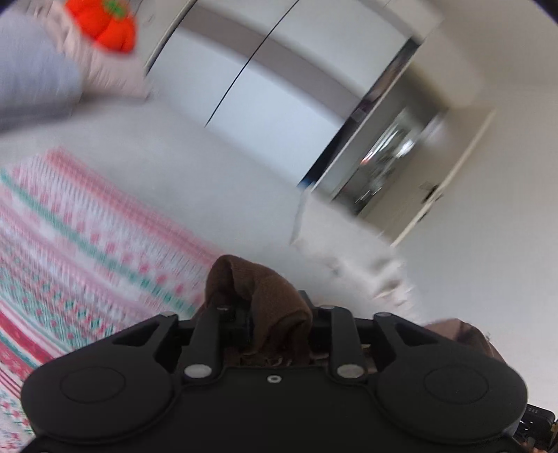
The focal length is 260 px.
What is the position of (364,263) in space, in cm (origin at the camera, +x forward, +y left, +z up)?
(78.8, -28.8, -8.7)

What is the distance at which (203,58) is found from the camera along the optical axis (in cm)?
157.3

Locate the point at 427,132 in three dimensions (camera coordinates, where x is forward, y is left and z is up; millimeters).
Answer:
(2241, -1631, 1102)

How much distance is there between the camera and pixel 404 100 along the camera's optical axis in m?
3.02

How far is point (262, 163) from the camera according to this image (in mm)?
1119

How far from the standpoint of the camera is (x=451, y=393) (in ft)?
0.14

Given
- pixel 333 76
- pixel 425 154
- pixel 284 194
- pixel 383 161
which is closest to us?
pixel 284 194

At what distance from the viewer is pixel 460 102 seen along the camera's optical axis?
186.8cm

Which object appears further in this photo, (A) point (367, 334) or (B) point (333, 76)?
(B) point (333, 76)

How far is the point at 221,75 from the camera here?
1.63m

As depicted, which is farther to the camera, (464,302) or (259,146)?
(259,146)

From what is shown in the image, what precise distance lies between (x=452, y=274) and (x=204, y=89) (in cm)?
221.4

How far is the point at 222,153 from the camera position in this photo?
902 mm

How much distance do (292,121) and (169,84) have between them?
1.02m

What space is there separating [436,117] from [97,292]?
10.225ft

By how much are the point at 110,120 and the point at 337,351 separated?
77.2 centimetres

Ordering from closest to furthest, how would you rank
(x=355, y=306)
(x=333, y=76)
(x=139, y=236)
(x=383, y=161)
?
(x=139, y=236) < (x=355, y=306) < (x=333, y=76) < (x=383, y=161)

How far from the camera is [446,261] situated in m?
1.51

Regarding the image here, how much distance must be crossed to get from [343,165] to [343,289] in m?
3.38

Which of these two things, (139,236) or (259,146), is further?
(259,146)

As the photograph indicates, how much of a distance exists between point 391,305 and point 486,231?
3.983 feet

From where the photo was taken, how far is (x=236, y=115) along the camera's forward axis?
177.0cm

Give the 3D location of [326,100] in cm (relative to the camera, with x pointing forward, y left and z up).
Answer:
(169.7, -38.4, 100.0)
